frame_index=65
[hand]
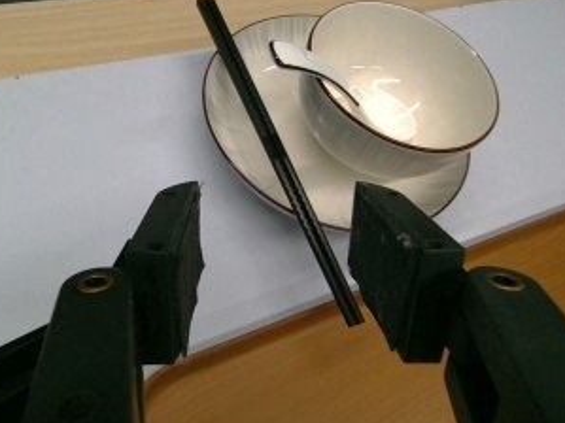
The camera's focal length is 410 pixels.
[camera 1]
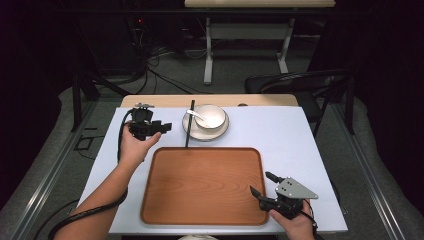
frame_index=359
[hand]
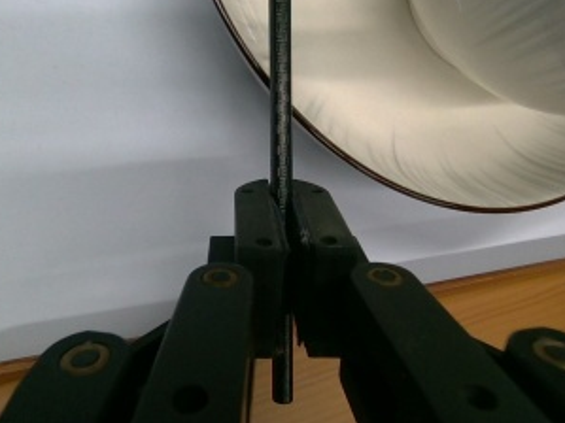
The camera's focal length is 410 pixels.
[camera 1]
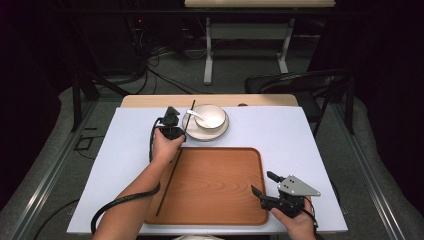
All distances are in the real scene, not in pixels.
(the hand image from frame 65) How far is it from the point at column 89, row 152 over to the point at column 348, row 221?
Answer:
16.2cm
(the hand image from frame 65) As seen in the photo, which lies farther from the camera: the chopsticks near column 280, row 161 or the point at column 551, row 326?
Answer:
The chopsticks near column 280, row 161
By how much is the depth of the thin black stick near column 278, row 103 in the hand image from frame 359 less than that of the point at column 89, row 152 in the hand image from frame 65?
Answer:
14.7cm
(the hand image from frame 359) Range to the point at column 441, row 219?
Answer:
15.3cm
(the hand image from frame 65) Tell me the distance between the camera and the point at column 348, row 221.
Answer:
25.3cm
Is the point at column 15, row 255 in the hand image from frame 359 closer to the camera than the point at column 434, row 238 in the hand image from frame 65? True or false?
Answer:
False
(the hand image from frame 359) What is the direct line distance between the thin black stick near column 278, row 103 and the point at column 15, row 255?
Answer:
8.0cm
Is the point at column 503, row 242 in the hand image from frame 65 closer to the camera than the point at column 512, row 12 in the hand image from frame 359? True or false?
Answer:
False
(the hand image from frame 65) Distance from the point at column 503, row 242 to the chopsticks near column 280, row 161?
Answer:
16.2cm
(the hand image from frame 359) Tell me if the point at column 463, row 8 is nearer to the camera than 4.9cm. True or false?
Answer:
False
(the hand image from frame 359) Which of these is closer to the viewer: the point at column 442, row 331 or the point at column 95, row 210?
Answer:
The point at column 442, row 331
